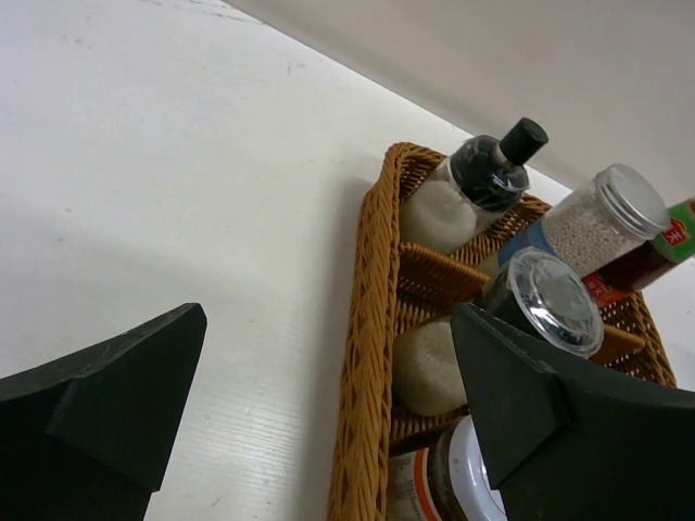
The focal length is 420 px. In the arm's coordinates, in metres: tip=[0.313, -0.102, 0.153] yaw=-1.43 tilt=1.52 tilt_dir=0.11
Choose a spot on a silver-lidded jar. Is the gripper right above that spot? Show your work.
Silver-lidded jar: pixel (536, 293)
Where the gripper would land: (226, 420)
Offset right in the image ≈ 0.112 m
Offset up in the image ≈ 0.038 m
Image right, in the arm's axes = (cos(yaw), sin(yaw)) = (cos(-1.43), sin(-1.43)) = (0.140, -0.990)
Image up, in the arm's axes = (-sin(yaw), cos(yaw)) = (0.990, 0.140)
Move = offset right × image right + offset up × image up = 0.112 × (0.140, -0.990) + 0.038 × (0.990, 0.140) = (0.053, -0.106) m
Target = tip + move = (0.313, -0.102) + (0.053, -0.106) = (0.366, -0.208) m
Length of the move = √(0.053² + (-0.106)²) = 0.119 m
Lined up (within 0.02 m)? 0.119 ≥ 0.02, so no
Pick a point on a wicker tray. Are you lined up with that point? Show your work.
Wicker tray: pixel (406, 284)
Where the gripper would land: (226, 420)
Offset right in the image ≈ 0.121 m
Offset up in the image ≈ 0.116 m
Image right, in the arm's axes = (cos(yaw), sin(yaw)) = (cos(-1.43), sin(-1.43)) = (0.140, -0.990)
Image up, in the arm's axes = (-sin(yaw), cos(yaw)) = (0.990, 0.140)
Move = offset right × image right + offset up × image up = 0.121 × (0.140, -0.990) + 0.116 × (0.990, 0.140) = (0.132, -0.104) m
Target = tip + move = (0.313, -0.102) + (0.132, -0.104) = (0.445, -0.206) m
Length of the move = √(0.132² + (-0.104)²) = 0.168 m
Lined up (within 0.02 m)? 0.168 ≥ 0.02, so no
